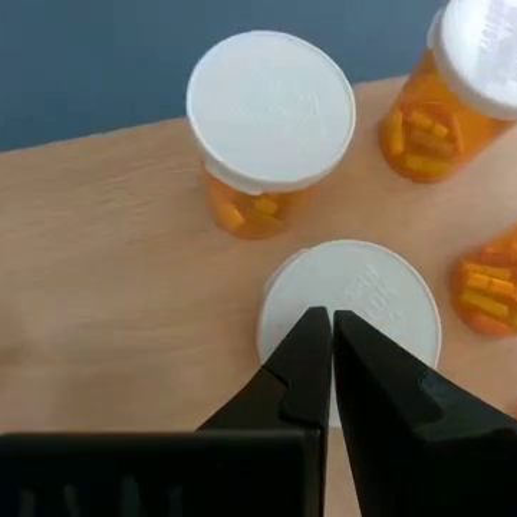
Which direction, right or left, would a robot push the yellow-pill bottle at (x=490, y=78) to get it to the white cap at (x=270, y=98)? left
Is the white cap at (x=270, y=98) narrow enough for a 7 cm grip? yes
